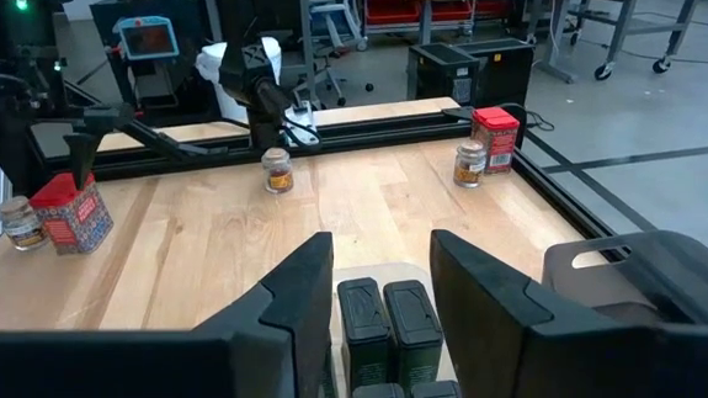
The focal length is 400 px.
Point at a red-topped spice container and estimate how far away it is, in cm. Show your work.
Location: (70, 208)
Endpoints: (54, 177), (95, 249)
Apparent size = √((95 - 54)² + (249 - 177)²) = 83 px
Physical size ≈ 9.9 cm
Depth = focal length × physical size / apparent size = 400 × 9.9 / 83 = 47.7 cm
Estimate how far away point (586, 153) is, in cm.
236.0
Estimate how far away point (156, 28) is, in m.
2.343
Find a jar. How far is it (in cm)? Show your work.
Location: (469, 162)
Endpoints: (467, 186), (473, 140)
Apparent size = √((473 - 467)² + (186 - 140)²) = 46 px
Physical size ≈ 6.4 cm
Depth = focal length × physical size / apparent size = 400 × 6.4 / 46 = 55.7 cm
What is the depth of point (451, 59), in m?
2.261
